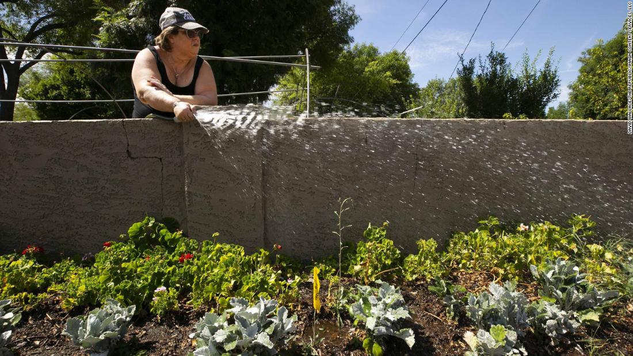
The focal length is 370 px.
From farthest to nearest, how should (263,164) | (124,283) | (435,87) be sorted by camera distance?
(435,87)
(263,164)
(124,283)

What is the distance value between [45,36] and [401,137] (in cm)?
2066

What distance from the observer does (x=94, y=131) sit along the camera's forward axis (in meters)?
2.64

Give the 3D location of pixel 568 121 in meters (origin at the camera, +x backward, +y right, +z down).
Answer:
(-2.73, 1.86, -0.42)

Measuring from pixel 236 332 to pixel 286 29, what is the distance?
466 inches

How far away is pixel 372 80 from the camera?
21.7 m

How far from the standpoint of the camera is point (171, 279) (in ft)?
7.00

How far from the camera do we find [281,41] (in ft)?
39.4

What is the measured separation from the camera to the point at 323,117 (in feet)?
8.94

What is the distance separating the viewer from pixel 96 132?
2.64 meters

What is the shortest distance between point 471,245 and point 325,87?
18235 mm

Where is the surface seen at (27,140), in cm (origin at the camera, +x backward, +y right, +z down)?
(-266, -208, -27)

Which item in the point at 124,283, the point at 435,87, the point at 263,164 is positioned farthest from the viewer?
the point at 435,87

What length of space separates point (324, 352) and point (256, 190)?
1183 mm

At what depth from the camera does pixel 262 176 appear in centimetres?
254

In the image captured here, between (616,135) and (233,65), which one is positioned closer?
(616,135)

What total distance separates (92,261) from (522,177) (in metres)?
3.23

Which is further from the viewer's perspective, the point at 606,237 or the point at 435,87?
the point at 435,87

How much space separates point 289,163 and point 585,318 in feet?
6.18

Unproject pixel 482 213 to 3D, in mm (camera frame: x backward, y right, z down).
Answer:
(-2773, 1246, 268)

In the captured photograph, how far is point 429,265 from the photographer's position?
2.36 metres

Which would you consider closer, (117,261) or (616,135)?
(117,261)

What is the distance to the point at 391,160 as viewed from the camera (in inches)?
104
